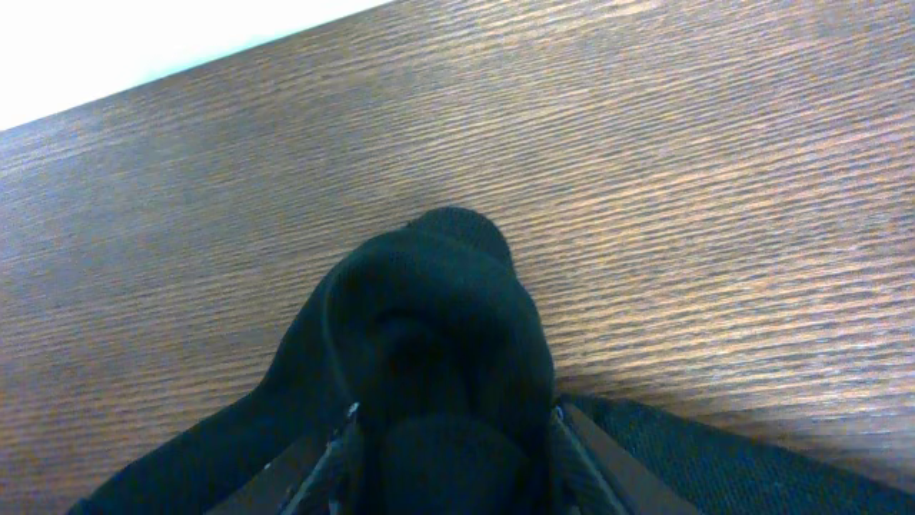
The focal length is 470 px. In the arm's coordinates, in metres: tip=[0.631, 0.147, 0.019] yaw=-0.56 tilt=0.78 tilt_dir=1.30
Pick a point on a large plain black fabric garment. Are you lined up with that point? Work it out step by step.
Large plain black fabric garment: pixel (415, 342)
Where the gripper would land if lowered vertically: (467, 424)
Gap right in the image ≈ -0.012 m
Gap up in the image ≈ 0.019 m
Image right, in the arm's axes = (cos(yaw), sin(yaw)) = (cos(-0.56), sin(-0.56)) = (0.847, -0.531)
Image up, in the arm's axes = (-sin(yaw), cos(yaw)) = (0.531, 0.847)
Move = gap right · image right + gap up · image up = -0.012 · (0.847, -0.531) + 0.019 · (0.531, 0.847) = (0.000, 0.022) m
New position = tip + move = (0.631, 0.147) + (0.000, 0.022) = (0.631, 0.169) m
Length of the move = √(0.000² + 0.022²) = 0.022 m
Lined up (within 0.02 m)? 0.022 ≥ 0.02, so no
